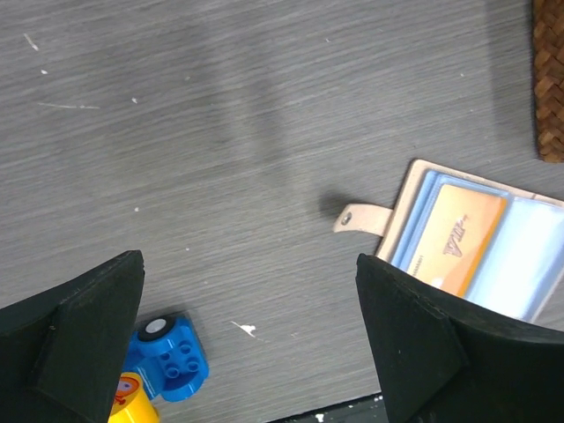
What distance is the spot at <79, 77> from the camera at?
22.8 cm

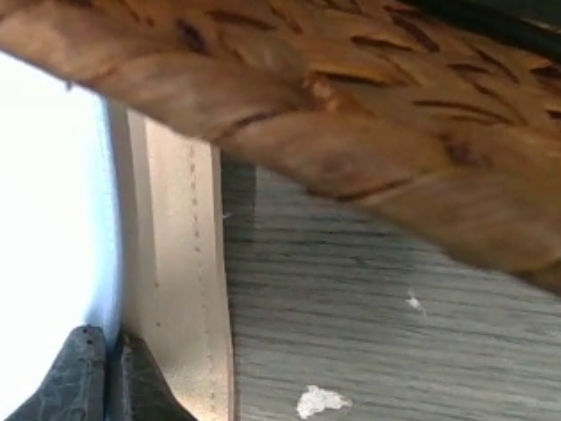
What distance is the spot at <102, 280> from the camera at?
13.7 cm

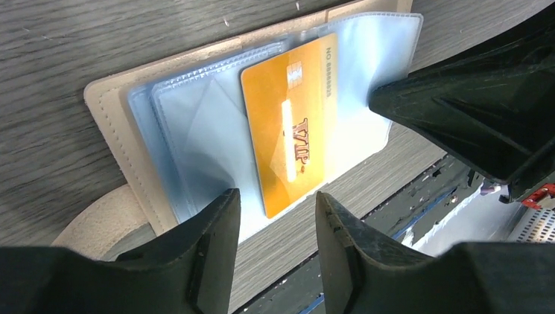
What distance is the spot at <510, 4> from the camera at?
25.4 cm

